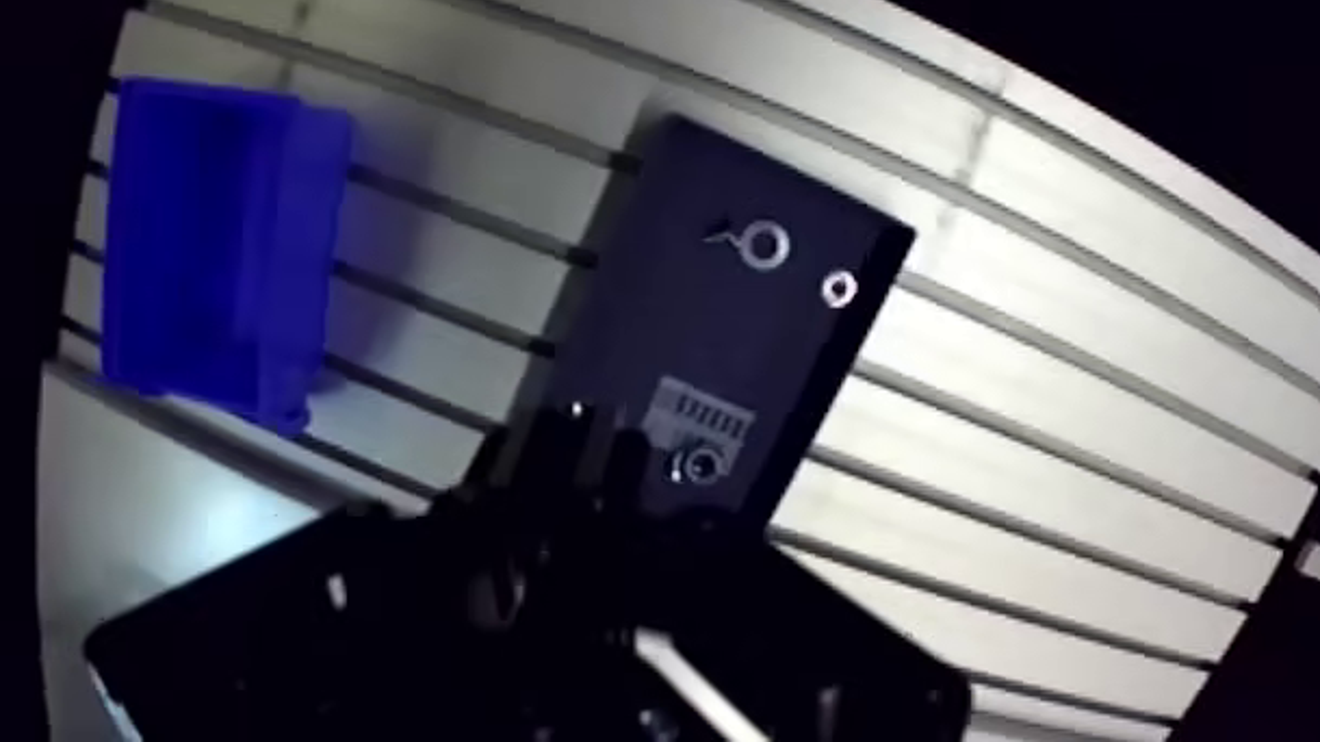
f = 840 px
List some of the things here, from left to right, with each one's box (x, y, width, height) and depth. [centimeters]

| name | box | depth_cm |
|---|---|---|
| blue plastic bin | [102, 78, 251, 356] | 38.0 |
| metal washer | [821, 269, 37, 39] | 40.2 |

